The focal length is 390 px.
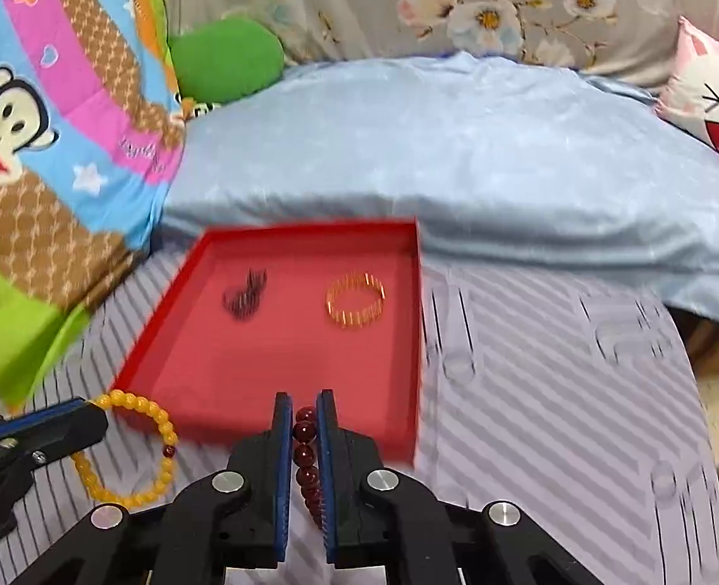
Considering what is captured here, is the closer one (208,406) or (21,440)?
(21,440)

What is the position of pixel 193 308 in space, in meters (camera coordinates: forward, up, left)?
(0.393, -0.017, 0.176)

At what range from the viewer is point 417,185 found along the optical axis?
478 mm

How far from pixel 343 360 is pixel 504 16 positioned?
1.082 metres

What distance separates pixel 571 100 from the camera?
0.755m

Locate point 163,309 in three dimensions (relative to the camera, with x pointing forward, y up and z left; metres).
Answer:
(0.340, -0.016, 0.186)

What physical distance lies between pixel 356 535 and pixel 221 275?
0.406 metres

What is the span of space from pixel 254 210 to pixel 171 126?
39.4cm

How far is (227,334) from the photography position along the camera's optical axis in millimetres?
363

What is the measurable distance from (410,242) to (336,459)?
340mm

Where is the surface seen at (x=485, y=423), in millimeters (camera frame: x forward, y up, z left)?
(271, -95, -96)

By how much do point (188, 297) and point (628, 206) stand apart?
0.554 meters

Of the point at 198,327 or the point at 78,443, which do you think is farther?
the point at 198,327

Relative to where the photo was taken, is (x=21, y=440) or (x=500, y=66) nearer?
(x=21, y=440)

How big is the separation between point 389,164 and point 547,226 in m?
0.230

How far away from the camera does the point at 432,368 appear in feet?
1.028

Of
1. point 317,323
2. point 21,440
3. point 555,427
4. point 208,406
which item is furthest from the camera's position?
point 317,323

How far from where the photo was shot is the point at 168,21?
2.727 feet

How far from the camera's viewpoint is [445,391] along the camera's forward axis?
296 mm

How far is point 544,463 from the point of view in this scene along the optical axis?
24.0 centimetres

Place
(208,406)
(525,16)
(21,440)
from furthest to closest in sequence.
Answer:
1. (525,16)
2. (208,406)
3. (21,440)

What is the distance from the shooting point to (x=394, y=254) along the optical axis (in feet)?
1.378

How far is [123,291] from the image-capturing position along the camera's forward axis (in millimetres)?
435
